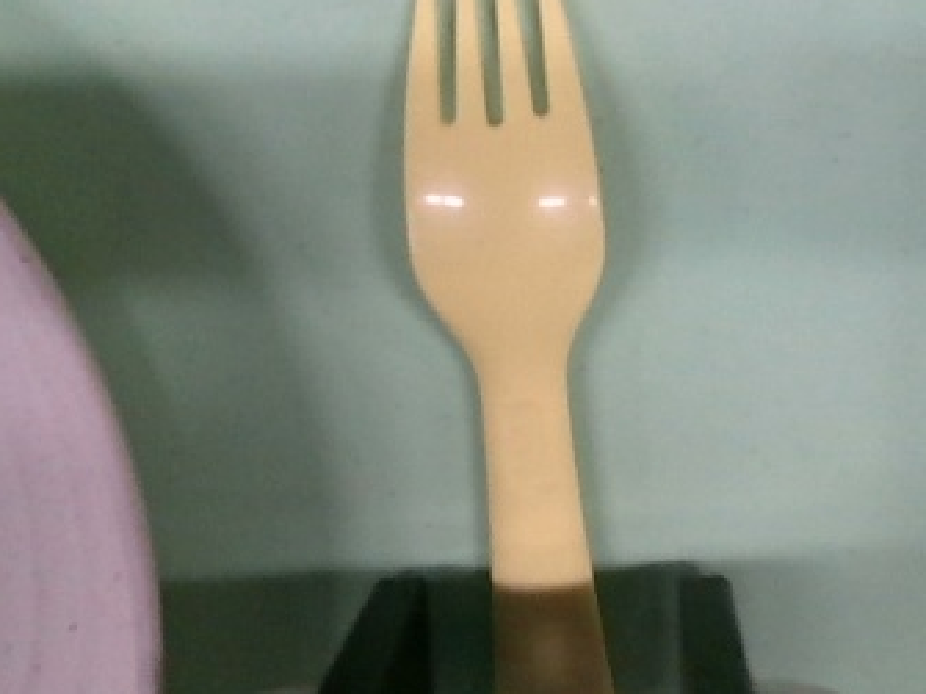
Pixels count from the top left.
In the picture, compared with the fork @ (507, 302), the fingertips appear lower.
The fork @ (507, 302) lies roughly 57 mm from the fingertips.
